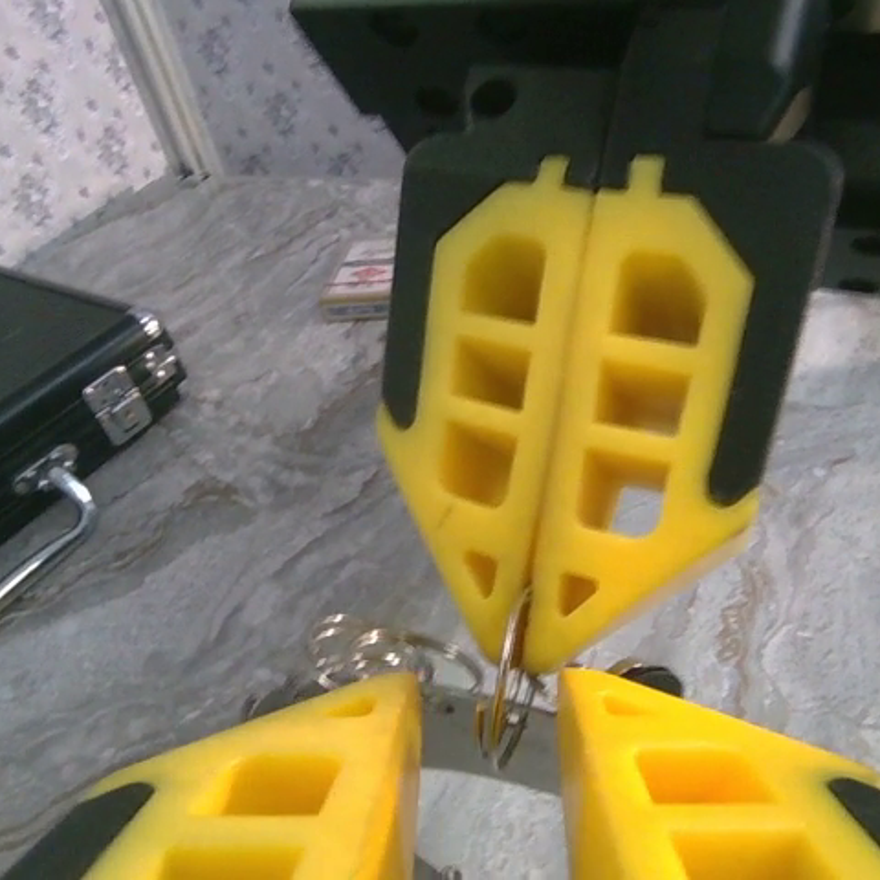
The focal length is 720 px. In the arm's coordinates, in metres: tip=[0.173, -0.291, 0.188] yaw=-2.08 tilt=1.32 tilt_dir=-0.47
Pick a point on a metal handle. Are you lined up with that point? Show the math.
Metal handle: at (52, 472)
Spot straight below the gripper: below the picture
Error right in the picture: about -0.246 m
Error up in the picture: about 0.222 m
Picture right, in the arm's axes = (cos(yaw), sin(yaw)) = (cos(-2.08), sin(-2.08)) = (-0.487, -0.873)
Picture up, in the arm's axes = (-sin(yaw), cos(yaw)) = (0.873, -0.487)
Move = error right * picture right + error up * picture up = -0.246 * (-0.487, -0.873) + 0.222 * (0.873, -0.487) = (0.314, 0.107) m
New position = tip + move = (0.173, -0.291) + (0.314, 0.107) = (0.487, -0.184) m
Length of the move = sqrt(0.314^2 + 0.107^2) = 0.332 m
Lined up (within 0.02 m)? 0.332 >= 0.02, so no
